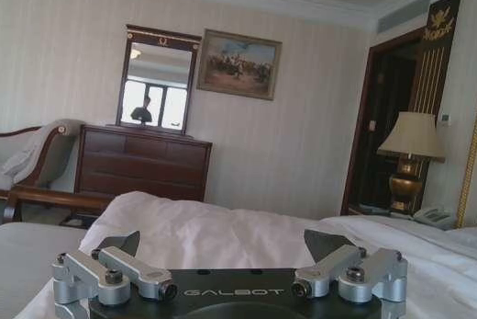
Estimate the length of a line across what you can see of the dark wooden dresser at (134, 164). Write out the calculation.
Real size ~ 113.9 cm
Opposite edges: (78, 158), (207, 173)
Apparent size = sqrt((207 - 78)**2 + (173 - 158)**2) = 130 px
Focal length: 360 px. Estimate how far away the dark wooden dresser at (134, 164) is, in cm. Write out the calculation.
Depth = focal length * real size / apparent size = 360 * 113.9 / 130 = 315.4 cm
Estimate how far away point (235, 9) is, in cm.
368.6
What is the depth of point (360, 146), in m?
3.791
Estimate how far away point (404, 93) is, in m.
3.626
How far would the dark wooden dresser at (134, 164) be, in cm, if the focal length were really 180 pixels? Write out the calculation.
Depth = focal length * real size / apparent size = 180 * 113.9 / 130 = 157.7 cm
